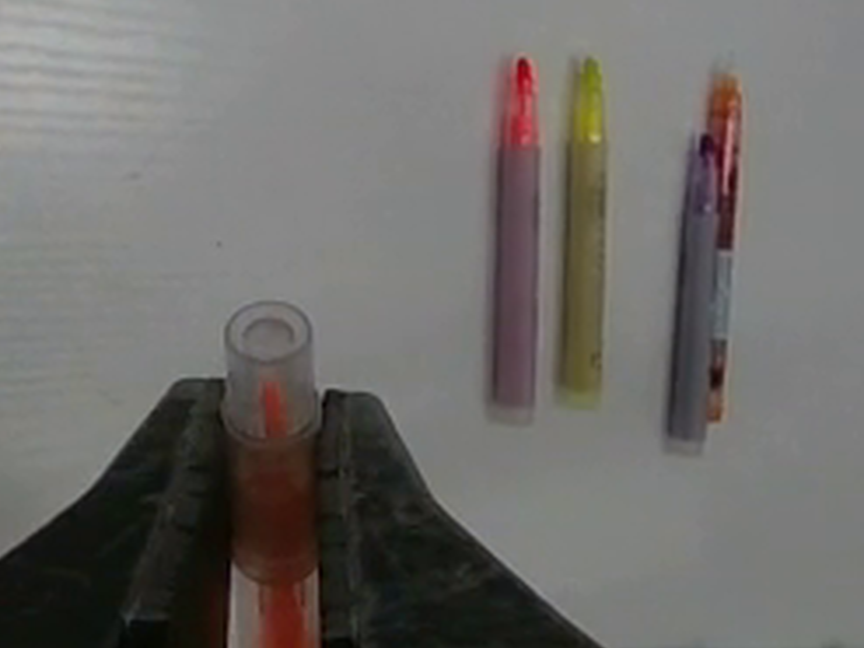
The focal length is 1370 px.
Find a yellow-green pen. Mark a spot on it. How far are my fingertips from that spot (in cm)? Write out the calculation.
Where the fingertips would meet: pixel (277, 411), depth: about 14.9 cm
Yellow-green pen: pixel (589, 120), depth: about 41.2 cm
Forward = object depth - fingertip depth = 41.2 - 14.9 = 26.3 cm
Right of the fingertips: about 8.3 cm
Down from the fingertips: about -5.8 cm
Total distance = sqrt(forward^2 + right^2 + down^2) = sqrt(26.3^2 + 8.3^2 + (-5.8)^2) = 28.2 cm
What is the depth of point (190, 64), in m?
0.326
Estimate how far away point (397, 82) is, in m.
0.368
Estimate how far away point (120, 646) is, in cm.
7.8
